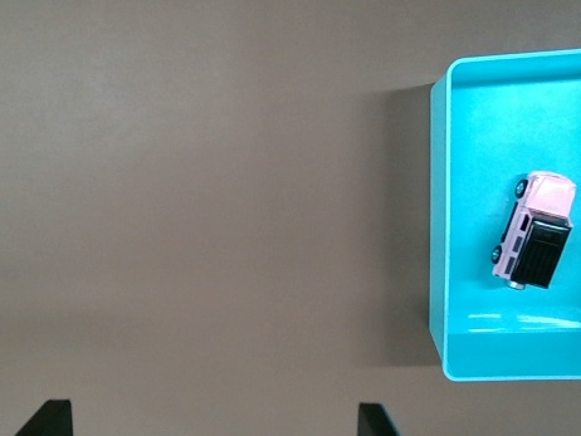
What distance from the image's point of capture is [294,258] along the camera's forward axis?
0.602m

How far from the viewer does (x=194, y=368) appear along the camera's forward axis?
632mm

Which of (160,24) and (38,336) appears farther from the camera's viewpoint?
(38,336)

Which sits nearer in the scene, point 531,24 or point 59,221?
point 531,24

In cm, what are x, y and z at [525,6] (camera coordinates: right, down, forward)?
(25.0, -22.6, 54.7)

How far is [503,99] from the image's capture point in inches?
22.24

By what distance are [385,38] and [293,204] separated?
21.2 cm

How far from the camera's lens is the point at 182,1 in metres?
0.555

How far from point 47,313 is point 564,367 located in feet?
2.044

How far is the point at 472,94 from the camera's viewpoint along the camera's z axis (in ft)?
1.852

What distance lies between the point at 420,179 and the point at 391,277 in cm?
12.3

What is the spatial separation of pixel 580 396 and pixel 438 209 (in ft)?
1.054

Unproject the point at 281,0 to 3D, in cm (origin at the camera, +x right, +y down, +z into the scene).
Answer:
(-1.1, -24.3, 55.3)

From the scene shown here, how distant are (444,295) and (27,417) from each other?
23.27 inches

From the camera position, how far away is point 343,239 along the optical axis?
0.597 metres

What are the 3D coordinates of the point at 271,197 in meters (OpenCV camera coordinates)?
(-0.024, -0.024, 0.591)

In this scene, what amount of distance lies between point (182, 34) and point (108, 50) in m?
0.092

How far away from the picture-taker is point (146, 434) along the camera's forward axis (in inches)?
25.66

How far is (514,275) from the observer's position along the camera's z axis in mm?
555

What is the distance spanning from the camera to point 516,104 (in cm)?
56.5

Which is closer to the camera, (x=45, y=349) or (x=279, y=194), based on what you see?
(x=279, y=194)
